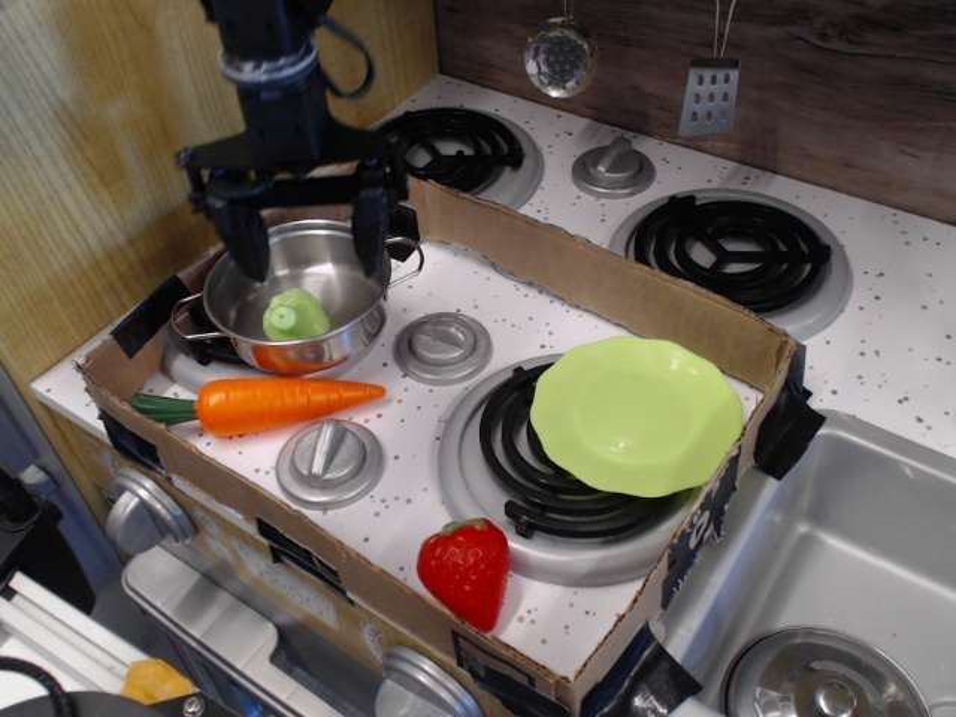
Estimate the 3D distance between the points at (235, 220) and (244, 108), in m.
0.056
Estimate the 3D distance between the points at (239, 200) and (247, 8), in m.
0.090
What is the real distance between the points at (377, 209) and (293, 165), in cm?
4.1
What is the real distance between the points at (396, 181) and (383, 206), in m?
0.013
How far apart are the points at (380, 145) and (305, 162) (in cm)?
3.3
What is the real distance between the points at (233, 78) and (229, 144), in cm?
5.1
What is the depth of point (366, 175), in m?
0.405
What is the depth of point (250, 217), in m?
0.422
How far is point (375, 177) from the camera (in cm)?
40.6
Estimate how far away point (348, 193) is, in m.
0.412
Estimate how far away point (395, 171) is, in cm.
40.7
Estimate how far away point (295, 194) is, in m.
0.412
